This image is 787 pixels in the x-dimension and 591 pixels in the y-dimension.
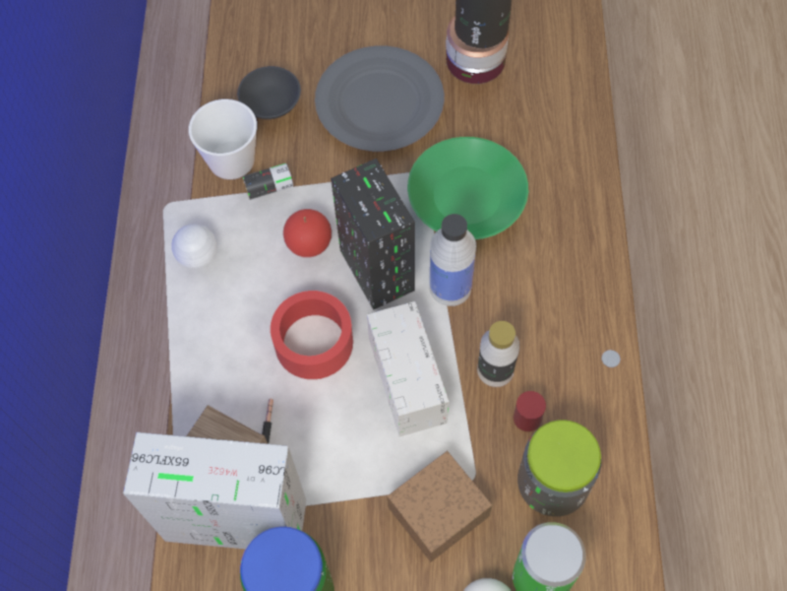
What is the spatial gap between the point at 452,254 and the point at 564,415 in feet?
0.788

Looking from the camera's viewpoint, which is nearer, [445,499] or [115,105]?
[445,499]

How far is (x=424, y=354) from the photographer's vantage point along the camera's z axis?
1243mm

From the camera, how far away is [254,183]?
140.4cm

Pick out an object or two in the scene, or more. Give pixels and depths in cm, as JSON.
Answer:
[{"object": "plate", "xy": [379, 98], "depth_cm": 149.6}]

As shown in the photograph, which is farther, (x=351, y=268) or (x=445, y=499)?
(x=351, y=268)

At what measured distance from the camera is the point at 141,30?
2.473m

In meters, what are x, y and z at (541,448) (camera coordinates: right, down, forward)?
(0.161, 0.166, 1.157)

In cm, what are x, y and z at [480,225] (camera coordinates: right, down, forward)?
(11.4, -9.2, 139.8)

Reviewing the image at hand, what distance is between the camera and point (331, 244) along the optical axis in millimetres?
1397

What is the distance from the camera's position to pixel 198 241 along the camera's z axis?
1.341 m

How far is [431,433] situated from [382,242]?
9.56 inches

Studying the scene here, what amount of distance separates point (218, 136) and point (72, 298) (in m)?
0.657

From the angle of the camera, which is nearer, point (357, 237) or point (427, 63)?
point (357, 237)

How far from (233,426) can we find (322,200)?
0.361 metres

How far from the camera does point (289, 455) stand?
108.3cm

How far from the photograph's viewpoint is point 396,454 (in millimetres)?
1269

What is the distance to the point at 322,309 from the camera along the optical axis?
1333 millimetres
